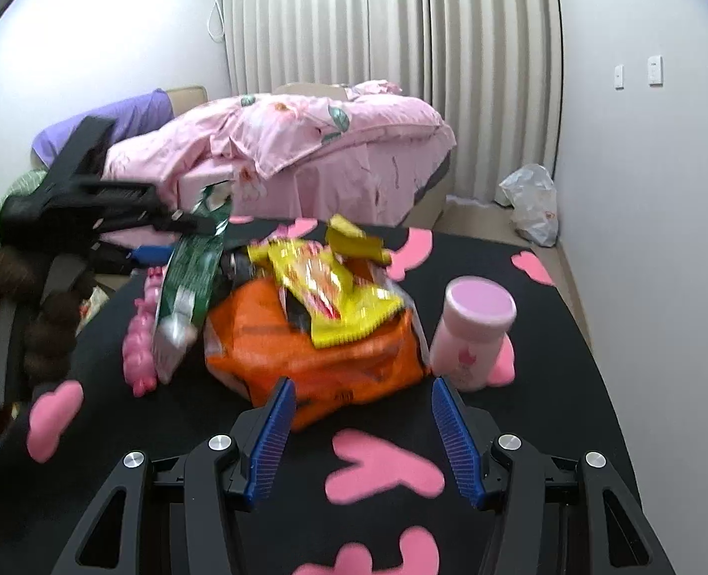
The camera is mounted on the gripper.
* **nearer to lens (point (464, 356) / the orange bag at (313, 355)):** orange bag at (313, 355)
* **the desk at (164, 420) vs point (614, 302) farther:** point (614, 302)
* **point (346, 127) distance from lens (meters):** 0.522
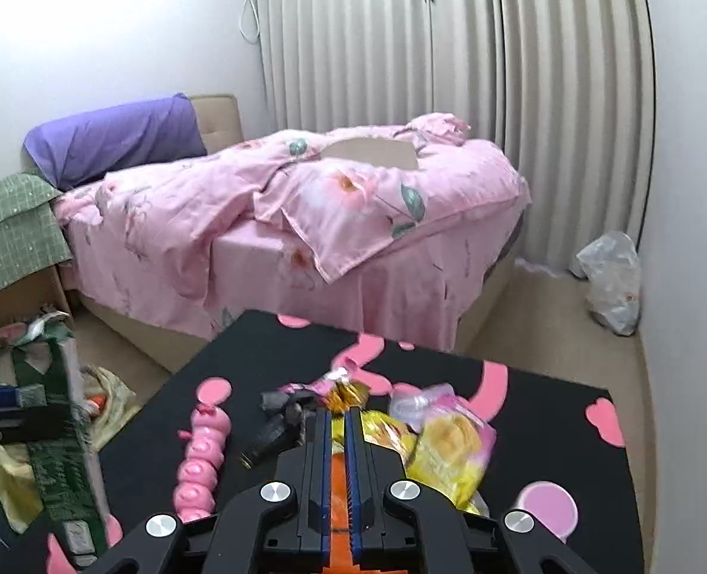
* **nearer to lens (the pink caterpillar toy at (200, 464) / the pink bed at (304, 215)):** pink caterpillar toy
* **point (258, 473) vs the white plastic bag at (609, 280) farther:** white plastic bag at (609, 280)
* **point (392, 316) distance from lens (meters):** 0.564
